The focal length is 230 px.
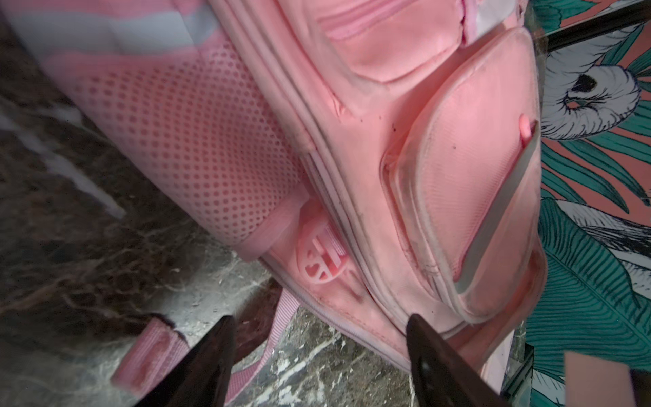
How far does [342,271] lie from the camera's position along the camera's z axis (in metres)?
0.112

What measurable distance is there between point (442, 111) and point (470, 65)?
0.049 metres

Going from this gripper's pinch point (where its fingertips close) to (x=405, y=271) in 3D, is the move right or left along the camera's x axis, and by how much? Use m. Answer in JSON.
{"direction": "right", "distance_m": 0.049}

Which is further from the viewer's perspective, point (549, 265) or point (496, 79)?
point (549, 265)

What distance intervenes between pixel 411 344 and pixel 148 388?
0.120 meters

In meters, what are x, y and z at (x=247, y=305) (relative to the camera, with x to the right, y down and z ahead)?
(-0.043, 0.061, 0.136)

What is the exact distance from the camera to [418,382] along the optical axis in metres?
0.085

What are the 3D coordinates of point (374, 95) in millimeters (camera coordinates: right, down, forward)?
(24, -41, 99)

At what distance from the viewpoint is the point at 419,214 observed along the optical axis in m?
0.114

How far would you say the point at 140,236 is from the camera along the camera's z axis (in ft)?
0.345

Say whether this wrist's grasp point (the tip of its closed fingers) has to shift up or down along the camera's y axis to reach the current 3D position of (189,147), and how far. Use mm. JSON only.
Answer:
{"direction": "up", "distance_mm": 67}

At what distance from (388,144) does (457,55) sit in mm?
86

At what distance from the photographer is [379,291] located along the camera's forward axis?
121 mm

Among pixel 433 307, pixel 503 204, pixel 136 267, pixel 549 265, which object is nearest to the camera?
pixel 136 267

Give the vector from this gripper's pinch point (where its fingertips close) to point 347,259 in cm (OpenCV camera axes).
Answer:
(1.5, -2.2, 1.9)

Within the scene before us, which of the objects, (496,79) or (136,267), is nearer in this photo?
(136,267)

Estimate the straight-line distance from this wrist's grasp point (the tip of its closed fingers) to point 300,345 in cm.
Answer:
8.2

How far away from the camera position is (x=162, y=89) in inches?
3.01

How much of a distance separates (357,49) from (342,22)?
0.036 feet

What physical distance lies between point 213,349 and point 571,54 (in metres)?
0.892

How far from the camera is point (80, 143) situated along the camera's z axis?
0.302 ft

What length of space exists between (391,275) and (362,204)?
1.73 inches

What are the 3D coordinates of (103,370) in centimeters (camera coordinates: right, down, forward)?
(-9.4, 7.1, 9.9)

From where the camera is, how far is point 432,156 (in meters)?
0.125

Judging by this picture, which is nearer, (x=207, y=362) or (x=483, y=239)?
(x=207, y=362)

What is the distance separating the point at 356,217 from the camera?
10.2 cm

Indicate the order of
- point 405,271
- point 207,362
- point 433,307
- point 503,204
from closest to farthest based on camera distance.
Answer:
point 207,362, point 405,271, point 433,307, point 503,204
